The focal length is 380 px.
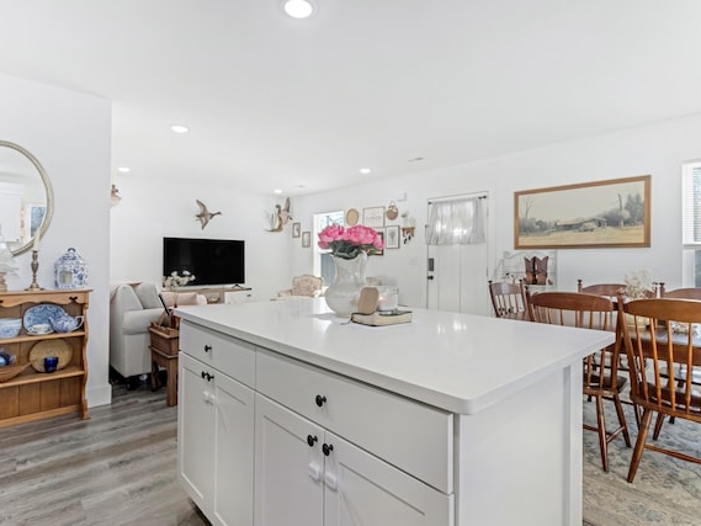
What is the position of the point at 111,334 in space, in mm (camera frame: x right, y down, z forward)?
(-2306, 689, 3683)

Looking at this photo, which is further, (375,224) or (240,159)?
(375,224)

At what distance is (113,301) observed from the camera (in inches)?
141

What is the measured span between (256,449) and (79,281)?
2.43 m

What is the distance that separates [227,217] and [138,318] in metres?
3.93

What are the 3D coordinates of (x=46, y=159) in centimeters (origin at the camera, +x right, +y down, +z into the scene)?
(-231, -78, 289)

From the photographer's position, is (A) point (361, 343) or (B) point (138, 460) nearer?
(A) point (361, 343)

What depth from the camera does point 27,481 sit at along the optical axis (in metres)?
2.02

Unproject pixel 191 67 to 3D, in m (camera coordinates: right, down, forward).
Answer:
(-1.07, -1.32, 2.58)

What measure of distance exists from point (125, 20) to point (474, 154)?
12.5 feet

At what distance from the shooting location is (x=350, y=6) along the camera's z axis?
196 cm

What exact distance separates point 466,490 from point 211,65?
9.13 feet

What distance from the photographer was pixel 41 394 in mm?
2859

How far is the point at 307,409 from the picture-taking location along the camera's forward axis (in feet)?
3.56

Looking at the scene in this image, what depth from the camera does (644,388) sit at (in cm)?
200

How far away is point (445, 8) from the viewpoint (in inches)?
77.7

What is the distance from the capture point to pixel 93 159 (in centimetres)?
310

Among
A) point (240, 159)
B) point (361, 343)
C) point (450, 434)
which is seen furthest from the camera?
point (240, 159)

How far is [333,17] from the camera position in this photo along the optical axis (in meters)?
2.05

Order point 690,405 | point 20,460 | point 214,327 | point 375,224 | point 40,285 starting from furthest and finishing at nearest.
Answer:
point 375,224
point 40,285
point 20,460
point 690,405
point 214,327

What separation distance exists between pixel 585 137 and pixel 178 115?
13.3 ft

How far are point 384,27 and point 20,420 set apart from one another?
3.59m

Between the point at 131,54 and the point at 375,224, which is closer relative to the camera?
the point at 131,54
